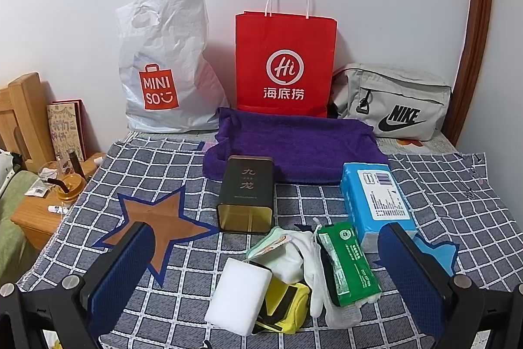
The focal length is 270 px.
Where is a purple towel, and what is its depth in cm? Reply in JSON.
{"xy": [308, 149], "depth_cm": 59.0}
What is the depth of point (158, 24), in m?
0.45
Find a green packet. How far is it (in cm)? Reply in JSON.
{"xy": [354, 278], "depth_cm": 29.3}
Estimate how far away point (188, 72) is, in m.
0.51
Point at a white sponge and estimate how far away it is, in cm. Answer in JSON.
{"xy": [239, 294], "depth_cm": 25.0}
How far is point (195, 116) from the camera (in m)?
0.59
